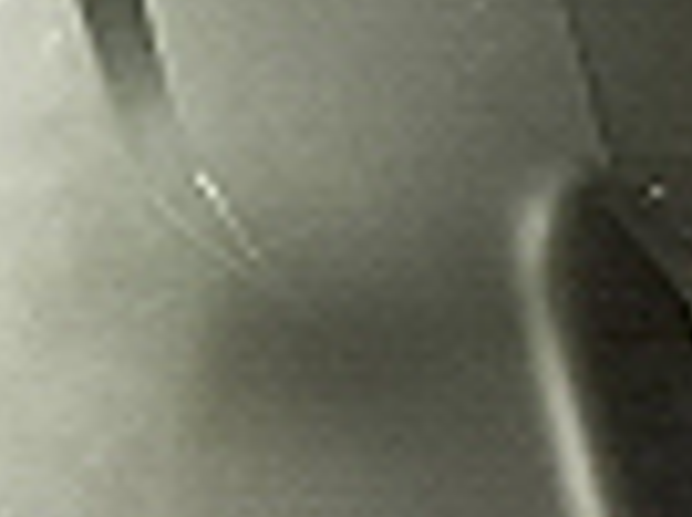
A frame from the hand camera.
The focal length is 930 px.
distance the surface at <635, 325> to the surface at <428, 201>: 2.7 inches.
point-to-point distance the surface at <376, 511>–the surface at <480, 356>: 2.1 inches.
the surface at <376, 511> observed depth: 10.3 inches.
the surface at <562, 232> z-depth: 10.5 inches.
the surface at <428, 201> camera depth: 10.5 inches.
